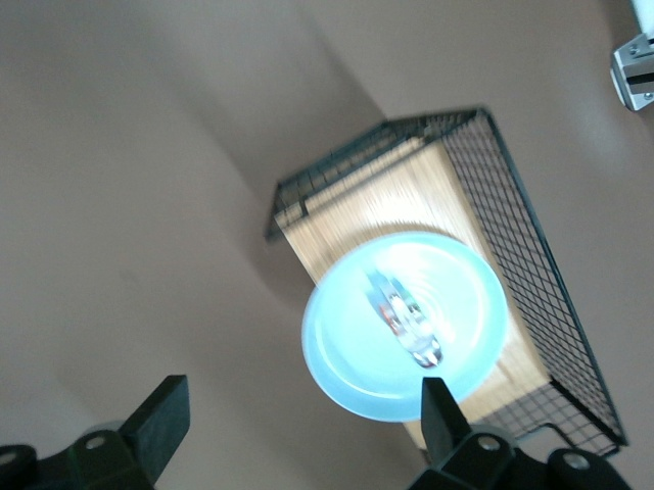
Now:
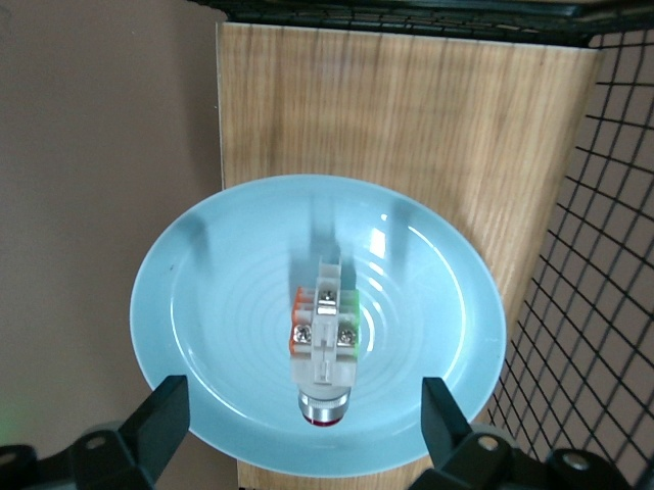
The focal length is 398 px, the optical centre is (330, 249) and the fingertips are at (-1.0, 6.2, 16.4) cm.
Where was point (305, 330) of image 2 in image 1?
[394, 319]
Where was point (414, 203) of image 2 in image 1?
[403, 233]
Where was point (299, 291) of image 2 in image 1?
[380, 306]
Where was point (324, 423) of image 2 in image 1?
[434, 361]
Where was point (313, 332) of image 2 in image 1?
[398, 317]
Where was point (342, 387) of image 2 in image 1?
[429, 335]
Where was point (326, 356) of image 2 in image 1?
[411, 324]
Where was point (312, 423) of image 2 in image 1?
[429, 367]
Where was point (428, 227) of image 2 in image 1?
[416, 239]
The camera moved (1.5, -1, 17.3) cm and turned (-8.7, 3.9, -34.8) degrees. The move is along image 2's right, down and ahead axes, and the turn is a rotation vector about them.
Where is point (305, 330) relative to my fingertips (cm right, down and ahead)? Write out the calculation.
Match in image 1: (394, 319)
Lens distortion: small
Without the rotation = (394, 319) rotated by (8.7, -3.9, 34.8) degrees = (335, 277)
Disparity in y = 277 − 330 = -53 px
Pixels from centre = 277 − 249 = 28 px
Depth = (focal length × move down − pixels from centre × move ahead) / disparity = (398 × (-1) − 28 × 17.3) / (-53) = (-398 − 484.4) / (-53) = -882.4 / (-53) = 16.6 cm
Right of the camera = (x − centre x) × depth / focal length = (305 − 330) × 16.6 / 398 = -1.0 cm
Down from the camera = (y − centre y) × depth / focal length = (330 − 249) × 16.6 / 398 = 3.4 cm
Offset = (right, down, depth) − fingertips = (-1.0, 3.4, 16.6) − (-1.0, 6.2, 16.4) = (0.0, -2.8, 0.2) cm
Between the fingers? no
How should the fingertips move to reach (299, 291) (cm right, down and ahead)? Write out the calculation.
Match in image 1: (380, 306)
Lens distortion: small
Without the rotation = (380, 306) rotated by (8.7, -3.9, 34.8) degrees = (331, 259)
Disparity in x = 331 − 299 = 32 px
Pixels from centre = 331 − 330 = 1 px
Depth = (focal length × move right − pixels from centre × move ahead) / disparity = (398 × 1.5 − 1 × 17.3) / 32 = (597 − 17.3) / 32 = 579.7 / 32 = 18.1 cm
Right of the camera = (x − centre x) × depth / focal length = (299 − 330) × 18.1 / 398 = -1.4 cm
Down from the camera = (y − centre y) × depth / focal length = (291 − 249) × 18.1 / 398 = 1.9 cm
Offset = (right, down, depth) − fingertips = (-1.4, 1.9, 18.1) − (-1.0, 6.2, 16.4) = (-0.4, -4.3, 1.7) cm
Between the fingers? no
